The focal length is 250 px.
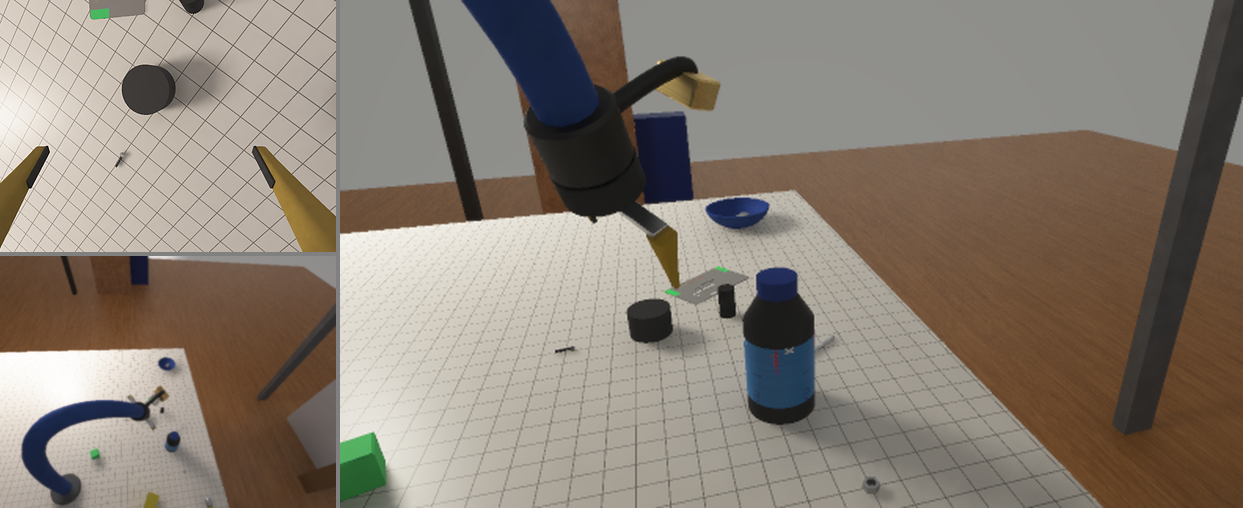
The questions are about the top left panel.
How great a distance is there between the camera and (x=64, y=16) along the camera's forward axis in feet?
0.769

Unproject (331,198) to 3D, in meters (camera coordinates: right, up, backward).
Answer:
(0.134, -0.060, -0.213)

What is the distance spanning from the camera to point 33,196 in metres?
0.287

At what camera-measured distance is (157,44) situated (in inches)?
8.66

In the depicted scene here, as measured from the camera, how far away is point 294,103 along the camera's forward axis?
0.205 meters

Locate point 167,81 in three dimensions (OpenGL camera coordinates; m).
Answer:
(-0.001, 0.036, -0.198)

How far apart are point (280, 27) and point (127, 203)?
0.213 m

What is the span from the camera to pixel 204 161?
231mm

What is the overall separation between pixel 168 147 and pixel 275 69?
11.3 centimetres

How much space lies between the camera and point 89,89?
0.798 feet

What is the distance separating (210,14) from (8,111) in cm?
23.9

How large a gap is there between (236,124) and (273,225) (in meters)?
0.097

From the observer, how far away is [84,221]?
276mm

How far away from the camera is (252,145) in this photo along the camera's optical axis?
21.9 centimetres

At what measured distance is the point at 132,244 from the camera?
0.877 ft

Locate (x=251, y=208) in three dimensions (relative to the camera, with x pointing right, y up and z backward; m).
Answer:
(0.075, -0.075, -0.230)

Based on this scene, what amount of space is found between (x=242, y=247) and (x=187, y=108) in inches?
5.58

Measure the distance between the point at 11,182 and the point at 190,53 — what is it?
0.166 meters
